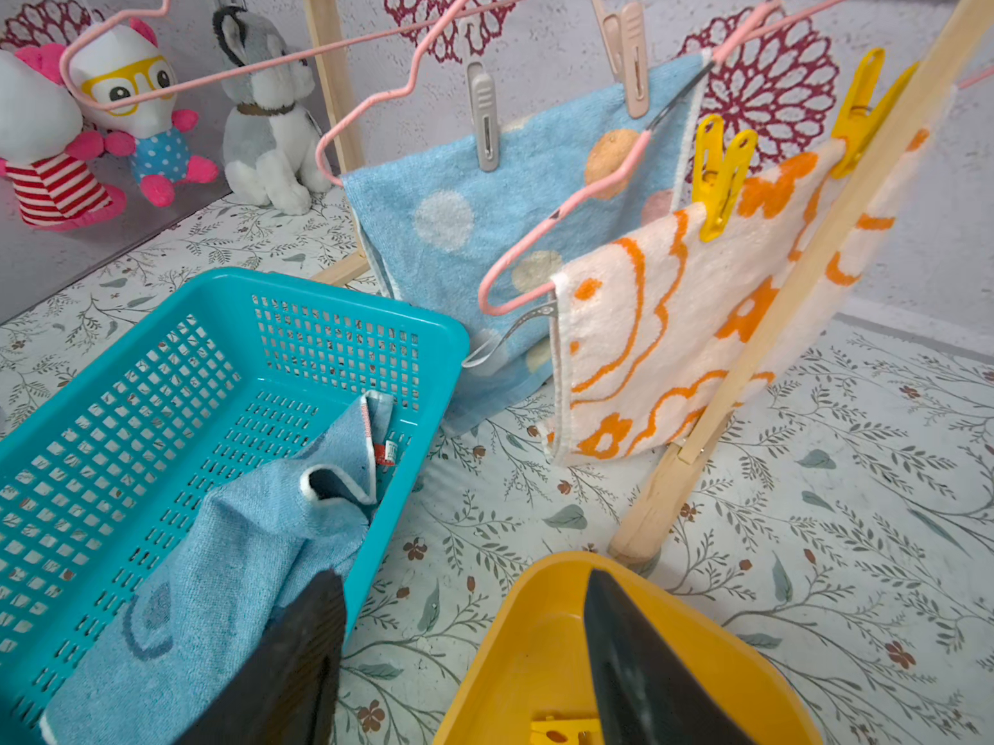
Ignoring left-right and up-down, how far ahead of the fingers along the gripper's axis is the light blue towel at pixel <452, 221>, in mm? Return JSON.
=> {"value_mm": 252}
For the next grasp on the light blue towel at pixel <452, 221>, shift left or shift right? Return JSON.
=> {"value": "left"}
